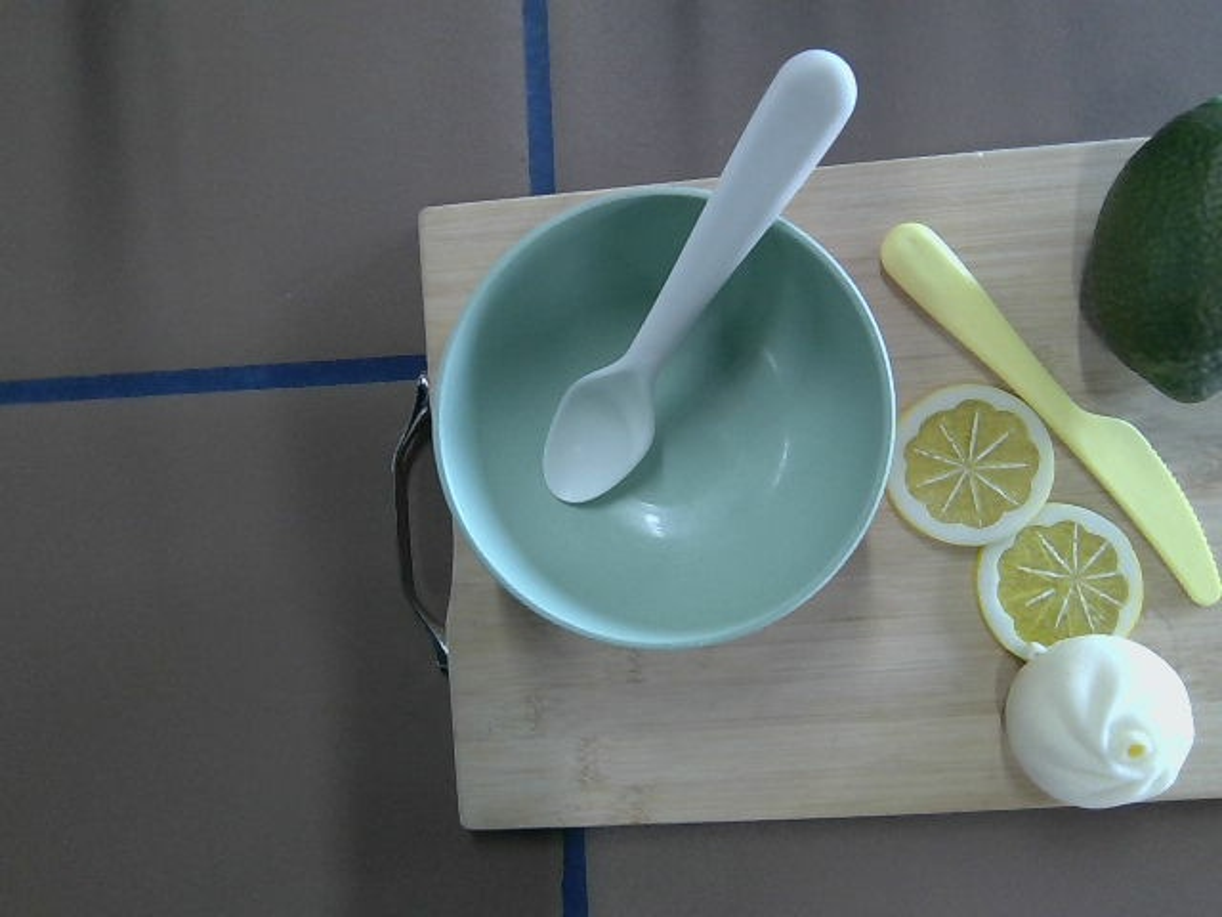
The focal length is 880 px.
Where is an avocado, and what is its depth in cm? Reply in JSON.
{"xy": [1161, 249], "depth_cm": 27.6}
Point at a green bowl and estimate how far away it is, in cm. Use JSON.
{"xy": [665, 409], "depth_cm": 31.3}
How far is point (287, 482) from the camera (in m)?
0.361
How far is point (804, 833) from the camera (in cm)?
34.2
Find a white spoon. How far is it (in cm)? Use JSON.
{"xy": [690, 289], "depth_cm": 26.4}
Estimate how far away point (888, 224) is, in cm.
32.7
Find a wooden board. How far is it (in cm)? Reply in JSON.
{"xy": [766, 746], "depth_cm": 32.9}
